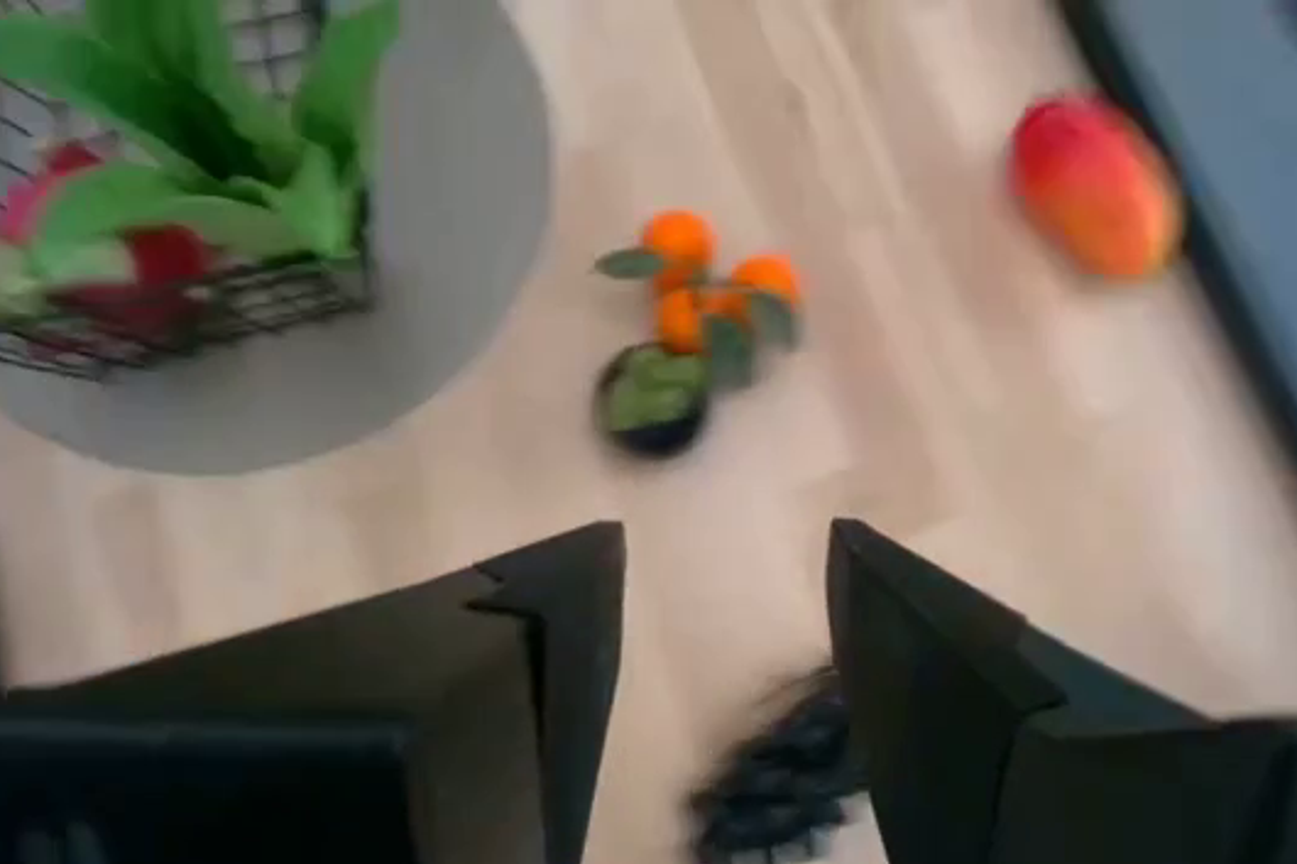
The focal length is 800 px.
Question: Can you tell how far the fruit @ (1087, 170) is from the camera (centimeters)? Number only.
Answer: 43.9

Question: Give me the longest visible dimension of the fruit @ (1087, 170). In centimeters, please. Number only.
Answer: 11.5

